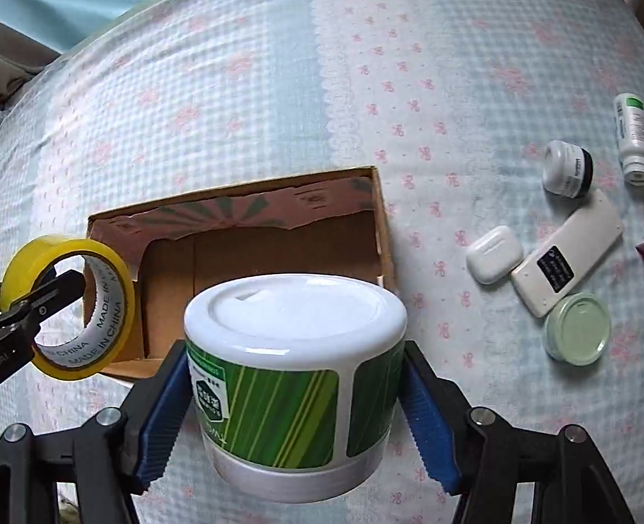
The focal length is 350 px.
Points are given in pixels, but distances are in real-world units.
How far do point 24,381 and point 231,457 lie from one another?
599mm

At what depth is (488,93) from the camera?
0.320 m

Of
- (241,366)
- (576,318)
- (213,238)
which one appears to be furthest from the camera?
(213,238)

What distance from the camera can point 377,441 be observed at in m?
0.097

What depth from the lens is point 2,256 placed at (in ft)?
1.604

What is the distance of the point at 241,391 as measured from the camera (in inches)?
3.14

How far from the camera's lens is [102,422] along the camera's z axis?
2.56 inches

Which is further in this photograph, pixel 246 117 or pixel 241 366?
pixel 246 117

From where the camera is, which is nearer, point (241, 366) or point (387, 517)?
point (241, 366)

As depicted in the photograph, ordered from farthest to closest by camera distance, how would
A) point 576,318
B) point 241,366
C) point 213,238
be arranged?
point 213,238
point 576,318
point 241,366

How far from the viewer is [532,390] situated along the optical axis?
0.264 meters

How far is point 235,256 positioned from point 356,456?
0.287 m

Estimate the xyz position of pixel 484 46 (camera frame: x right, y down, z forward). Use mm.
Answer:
(204, -259, 329)

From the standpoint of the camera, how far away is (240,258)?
13.77 inches

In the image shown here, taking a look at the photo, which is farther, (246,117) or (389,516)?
(246,117)

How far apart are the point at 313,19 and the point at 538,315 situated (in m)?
0.445

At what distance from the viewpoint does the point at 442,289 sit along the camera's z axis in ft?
0.993

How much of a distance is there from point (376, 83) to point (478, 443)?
373 mm

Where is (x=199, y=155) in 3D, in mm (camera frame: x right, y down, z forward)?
(-148, -130, 390)

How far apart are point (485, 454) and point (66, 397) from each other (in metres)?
0.549

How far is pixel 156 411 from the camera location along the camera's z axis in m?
0.075

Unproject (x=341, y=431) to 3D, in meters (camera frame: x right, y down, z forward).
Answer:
(0.006, 0.045, 0.085)

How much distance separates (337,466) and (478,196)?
292 millimetres
